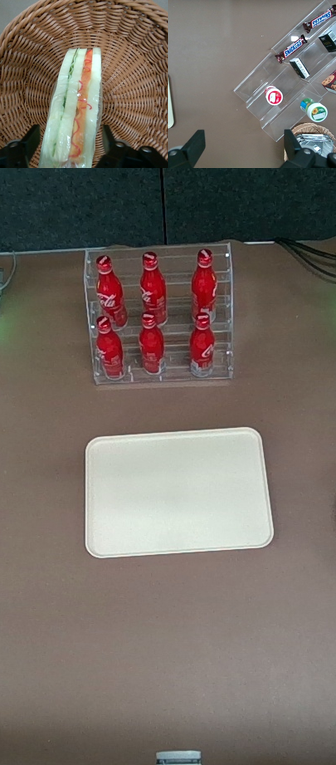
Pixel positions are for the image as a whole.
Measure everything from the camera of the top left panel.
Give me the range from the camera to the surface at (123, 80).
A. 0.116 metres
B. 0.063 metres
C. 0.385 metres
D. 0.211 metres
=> D.
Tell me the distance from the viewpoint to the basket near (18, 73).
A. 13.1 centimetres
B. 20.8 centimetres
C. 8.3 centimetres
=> B.
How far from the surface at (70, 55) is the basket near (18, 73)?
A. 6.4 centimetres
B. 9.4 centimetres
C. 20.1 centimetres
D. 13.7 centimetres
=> B.
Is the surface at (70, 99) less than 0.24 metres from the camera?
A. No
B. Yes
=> B.
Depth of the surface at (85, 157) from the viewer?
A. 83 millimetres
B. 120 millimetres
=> B.
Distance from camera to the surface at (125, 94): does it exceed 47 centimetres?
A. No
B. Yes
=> A.
